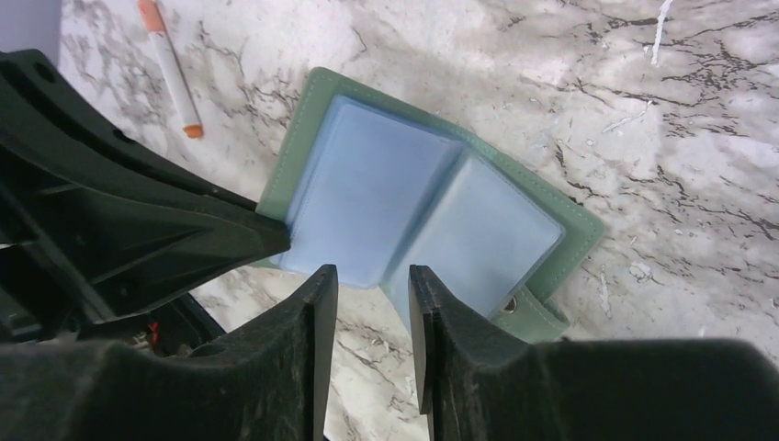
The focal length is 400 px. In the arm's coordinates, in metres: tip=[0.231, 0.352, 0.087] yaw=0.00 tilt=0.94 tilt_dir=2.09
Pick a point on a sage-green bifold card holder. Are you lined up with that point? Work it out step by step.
Sage-green bifold card holder: at (396, 193)
Going straight down, the gripper lands at: (440, 250)
Error right in the picture ~ -0.017 m
Error up in the picture ~ 0.028 m
Picture right, in the arm's axes = (cos(yaw), sin(yaw)) = (cos(0.00), sin(0.00)) = (1.000, 0.000)
Picture up, in the arm's axes = (-sin(yaw), cos(yaw)) = (0.000, 1.000)
Move = error right * picture right + error up * picture up = -0.017 * (1.000, 0.000) + 0.028 * (0.000, 1.000) = (-0.017, 0.028) m
Goal = tip + move = (0.231, 0.352) + (-0.017, 0.028) = (0.214, 0.380) m
Length of the move = sqrt((-0.017)**2 + 0.028**2) = 0.033 m
Lined up (within 0.02 m)? 0.033 >= 0.02, so no
